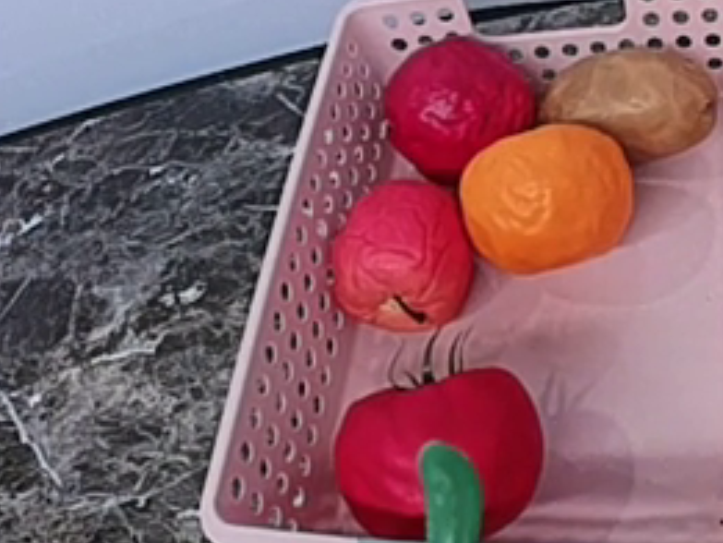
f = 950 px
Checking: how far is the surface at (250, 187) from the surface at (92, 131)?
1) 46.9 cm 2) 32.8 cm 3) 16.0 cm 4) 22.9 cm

3)

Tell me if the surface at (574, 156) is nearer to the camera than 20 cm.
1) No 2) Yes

1)

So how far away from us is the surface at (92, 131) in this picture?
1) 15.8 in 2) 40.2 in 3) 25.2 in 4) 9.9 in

3)

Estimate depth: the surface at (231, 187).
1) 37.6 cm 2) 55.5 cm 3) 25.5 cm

2)

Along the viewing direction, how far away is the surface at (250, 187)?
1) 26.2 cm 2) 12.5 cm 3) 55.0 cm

3)

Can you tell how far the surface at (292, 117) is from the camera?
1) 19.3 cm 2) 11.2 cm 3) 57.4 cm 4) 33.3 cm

3)

